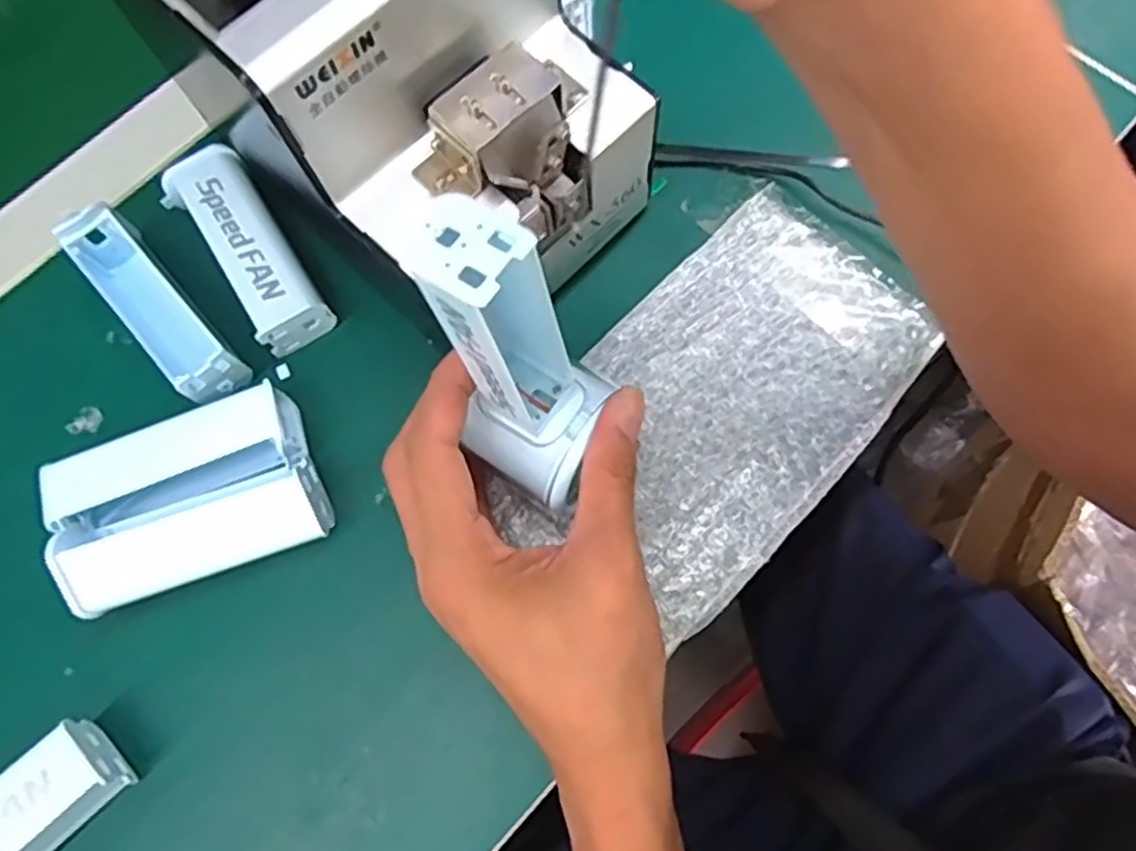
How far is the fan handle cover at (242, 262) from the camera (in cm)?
35.3
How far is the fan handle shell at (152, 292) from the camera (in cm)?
34.2
